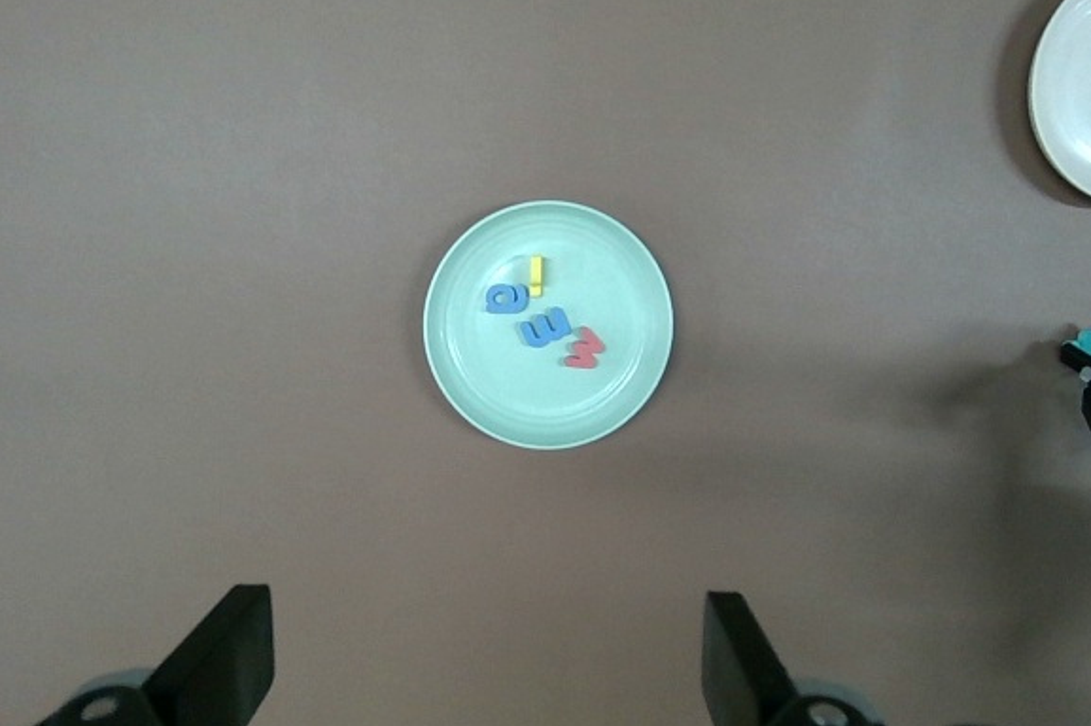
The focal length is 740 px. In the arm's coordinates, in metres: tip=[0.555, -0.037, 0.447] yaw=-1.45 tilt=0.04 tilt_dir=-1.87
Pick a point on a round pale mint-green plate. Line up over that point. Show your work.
Round pale mint-green plate: pixel (511, 388)
Spot straight below the gripper: (504, 369)
Error right in the picture ≈ 0.005 m
Error up in the picture ≈ -0.016 m
Picture right, in the arm's axes = (cos(yaw), sin(yaw)) = (cos(-1.45), sin(-1.45)) = (0.121, -0.993)
Picture up, in the arm's axes = (-sin(yaw), cos(yaw)) = (0.993, 0.121)
Move = error right × picture right + error up × picture up = 0.005 × (0.121, -0.993) + (-0.016) × (0.993, 0.121) = (-0.015, -0.007) m
Goal = tip + move = (0.555, -0.037) + (-0.015, -0.007) = (0.540, -0.044) m
Distance to move = √((-0.015)² + (-0.007)²) = 0.017 m
Lined up before the move (within 0.02 m)? 0.017 < 0.02, so yes
